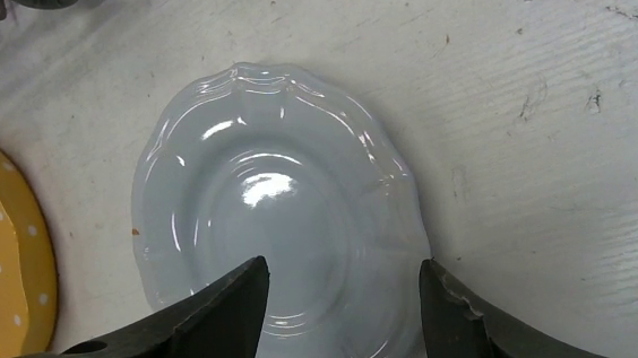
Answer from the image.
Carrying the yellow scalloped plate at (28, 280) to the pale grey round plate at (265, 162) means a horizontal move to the right in the frame.
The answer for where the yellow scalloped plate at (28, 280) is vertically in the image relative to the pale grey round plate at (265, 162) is down.
